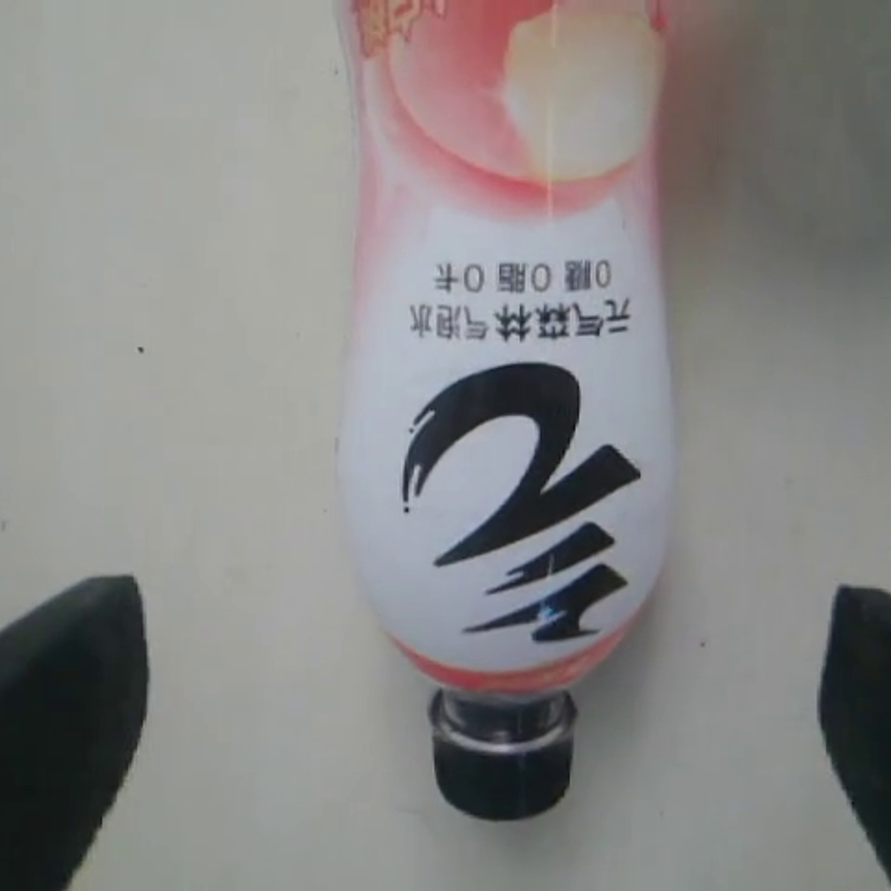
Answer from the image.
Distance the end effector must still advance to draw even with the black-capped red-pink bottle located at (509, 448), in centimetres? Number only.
3.6
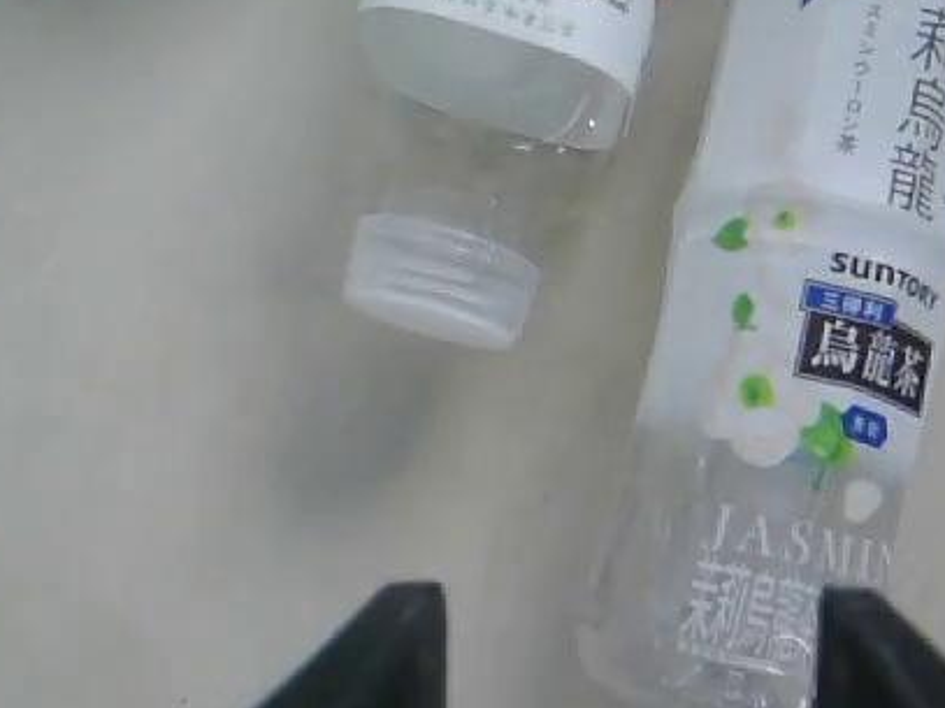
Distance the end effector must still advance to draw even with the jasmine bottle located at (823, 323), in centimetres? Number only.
11.4
